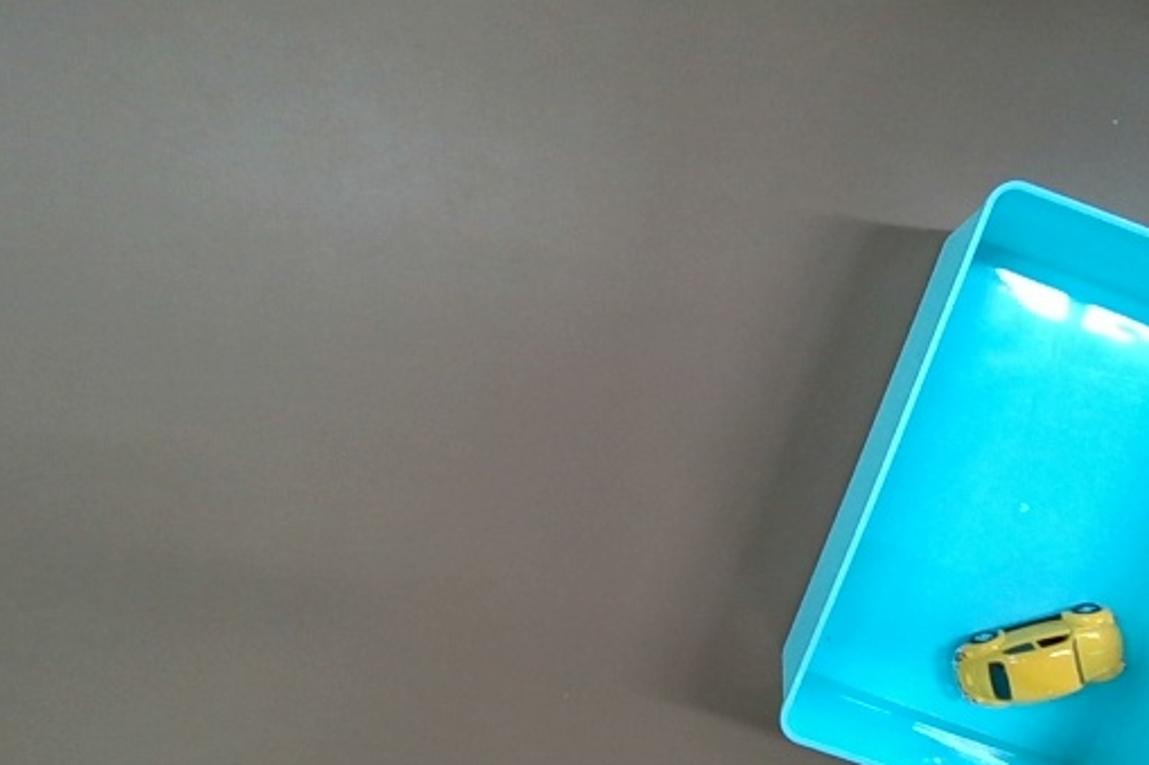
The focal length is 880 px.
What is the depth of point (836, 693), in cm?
57.6
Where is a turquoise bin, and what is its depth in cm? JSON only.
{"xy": [1125, 423], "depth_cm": 55.1}
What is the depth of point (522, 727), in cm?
59.5
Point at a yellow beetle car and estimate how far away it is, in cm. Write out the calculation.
Pixel: (1041, 660)
Edge pixels: (958, 682), (1121, 636)
Apparent size = √((1121 - 958)² + (682 - 636)²) = 169 px
Physical size ≈ 10.3 cm
Distance = focal length × physical size / apparent size = 880 × 10.3 / 169 = 53.6 cm
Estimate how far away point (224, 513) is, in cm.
58.0
